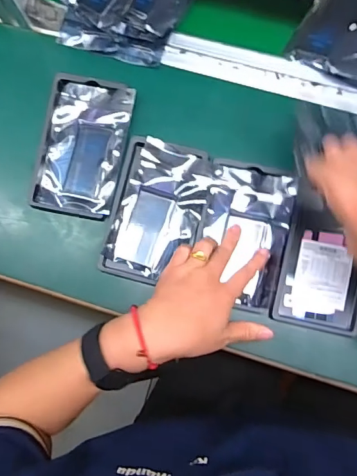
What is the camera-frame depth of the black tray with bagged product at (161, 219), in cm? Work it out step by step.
Edge pixels: (174, 144), (138, 280)
Real size across the view ≈ 16.0 cm
Apparent size = √((174 − 138)² + (280 − 144)²) = 141 px
Focal length ≈ 420 px
Depth = focal length × real size ÷ apparent size = 420 × 16.0 ÷ 141 = 47.7 cm
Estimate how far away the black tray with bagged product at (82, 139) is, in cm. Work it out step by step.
Edge pixels: (96, 80), (69, 215)
Real size across the view ≈ 16.1 cm
Apparent size = √((96 − 69)² + (215 − 80)²) = 138 px
Depth = focal length × real size ÷ apparent size = 420 × 16.1 ÷ 138 = 49.0 cm
